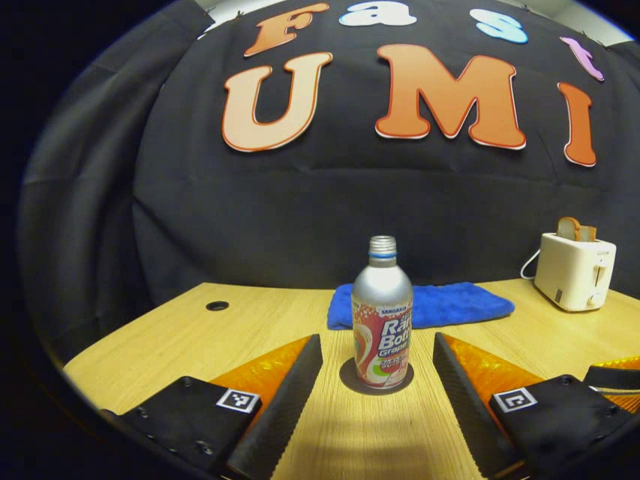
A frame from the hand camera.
(1) Point to a printed label, then give the depth in cm.
Solution: (382, 316), 18.7 cm
(2) Kindly provide the distance between pixel (509, 253) and pixel (297, 260).
Solution: 51.8 cm
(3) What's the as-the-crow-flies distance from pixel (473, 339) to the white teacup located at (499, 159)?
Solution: I can't find the white teacup in this picture.
(4) Point to a dark round coaster.
Solution: (351, 377)
